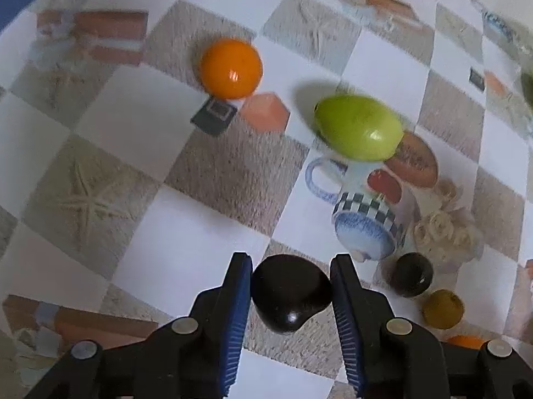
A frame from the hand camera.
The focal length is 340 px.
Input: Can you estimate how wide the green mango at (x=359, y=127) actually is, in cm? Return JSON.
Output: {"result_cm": 3.8}
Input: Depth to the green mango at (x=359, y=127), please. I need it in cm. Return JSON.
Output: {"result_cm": 18.8}
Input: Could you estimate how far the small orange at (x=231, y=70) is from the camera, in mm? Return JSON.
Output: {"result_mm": 181}
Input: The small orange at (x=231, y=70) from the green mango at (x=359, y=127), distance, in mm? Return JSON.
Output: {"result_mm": 79}
